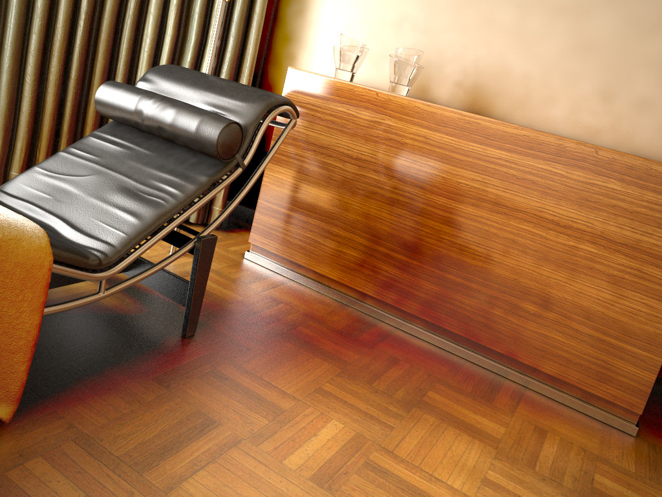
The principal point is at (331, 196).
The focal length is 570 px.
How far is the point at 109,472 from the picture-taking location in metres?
1.20

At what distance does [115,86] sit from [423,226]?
123 cm

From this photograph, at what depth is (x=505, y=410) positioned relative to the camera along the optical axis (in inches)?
73.8

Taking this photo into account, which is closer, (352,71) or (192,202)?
(192,202)

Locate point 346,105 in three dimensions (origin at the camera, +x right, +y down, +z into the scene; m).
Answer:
(0.06, -0.38, 2.34)

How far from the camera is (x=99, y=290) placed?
148cm

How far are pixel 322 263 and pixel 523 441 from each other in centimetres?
105

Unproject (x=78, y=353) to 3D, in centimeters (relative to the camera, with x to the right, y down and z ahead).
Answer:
(-70, 44, 159)

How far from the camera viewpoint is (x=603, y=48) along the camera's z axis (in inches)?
89.5

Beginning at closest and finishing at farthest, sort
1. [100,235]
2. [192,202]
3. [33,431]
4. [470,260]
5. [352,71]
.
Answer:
[33,431]
[100,235]
[192,202]
[470,260]
[352,71]

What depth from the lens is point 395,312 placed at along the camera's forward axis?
2.33 meters

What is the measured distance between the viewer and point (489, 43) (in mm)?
2485

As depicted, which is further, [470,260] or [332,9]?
[332,9]

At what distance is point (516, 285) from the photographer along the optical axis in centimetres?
206

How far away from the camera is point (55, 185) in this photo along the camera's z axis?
1742mm

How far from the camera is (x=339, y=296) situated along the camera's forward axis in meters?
2.43

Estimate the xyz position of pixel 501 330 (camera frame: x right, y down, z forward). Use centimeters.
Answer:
(63, 49, 210)

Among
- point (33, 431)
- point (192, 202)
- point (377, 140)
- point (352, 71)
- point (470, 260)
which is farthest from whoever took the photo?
point (352, 71)

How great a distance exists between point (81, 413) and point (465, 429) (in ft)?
3.51

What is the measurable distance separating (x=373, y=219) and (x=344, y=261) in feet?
0.74

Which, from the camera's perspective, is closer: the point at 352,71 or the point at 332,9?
the point at 352,71

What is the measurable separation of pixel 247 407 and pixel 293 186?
1130 millimetres

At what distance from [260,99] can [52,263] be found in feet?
2.82
